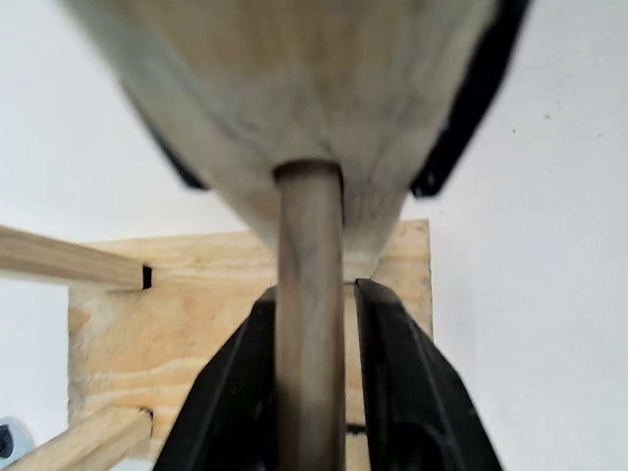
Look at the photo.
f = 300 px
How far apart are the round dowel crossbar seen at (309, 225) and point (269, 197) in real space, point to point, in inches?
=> 0.7 inches
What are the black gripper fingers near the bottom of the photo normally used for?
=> They are used for grasping and holding objects.
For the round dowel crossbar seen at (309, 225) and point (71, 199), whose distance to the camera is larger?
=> point (71, 199)
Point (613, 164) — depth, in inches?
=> 6.4 inches
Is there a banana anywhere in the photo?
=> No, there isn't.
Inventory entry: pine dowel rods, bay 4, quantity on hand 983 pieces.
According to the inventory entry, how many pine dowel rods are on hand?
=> 983 pieces
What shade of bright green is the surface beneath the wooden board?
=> It isn't green; it's white or pale grey.
